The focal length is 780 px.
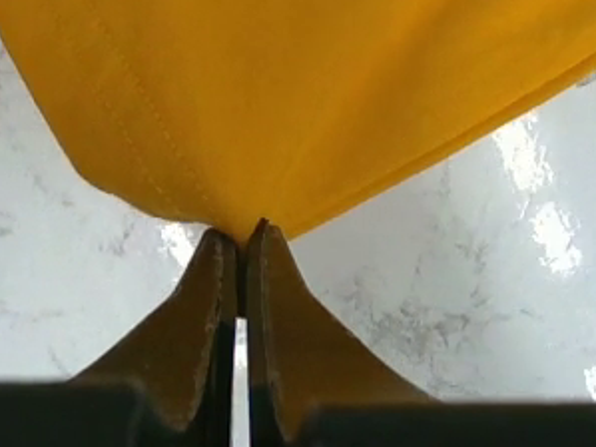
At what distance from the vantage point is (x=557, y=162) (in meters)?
0.283

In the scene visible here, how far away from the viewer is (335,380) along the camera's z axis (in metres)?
0.080

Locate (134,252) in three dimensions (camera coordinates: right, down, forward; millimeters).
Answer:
(-57, 10, 272)

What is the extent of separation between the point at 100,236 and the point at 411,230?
0.109 meters

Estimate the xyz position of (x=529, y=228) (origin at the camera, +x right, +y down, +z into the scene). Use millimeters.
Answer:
(83, 1, 290)

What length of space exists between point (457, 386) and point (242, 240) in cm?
19.3

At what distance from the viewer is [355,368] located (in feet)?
0.280

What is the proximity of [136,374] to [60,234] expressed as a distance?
19.8 centimetres

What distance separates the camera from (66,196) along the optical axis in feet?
0.861

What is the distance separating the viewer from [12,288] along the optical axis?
0.886 ft

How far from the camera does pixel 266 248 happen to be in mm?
128

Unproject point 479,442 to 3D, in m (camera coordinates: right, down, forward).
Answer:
(0.007, 0.009, 0.034)

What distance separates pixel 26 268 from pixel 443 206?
148 millimetres

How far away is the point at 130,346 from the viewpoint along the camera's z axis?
9.0 cm

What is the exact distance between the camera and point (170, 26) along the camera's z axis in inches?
7.12

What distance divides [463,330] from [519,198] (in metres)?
0.053

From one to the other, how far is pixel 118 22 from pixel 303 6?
0.045 metres

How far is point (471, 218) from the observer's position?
0.936ft
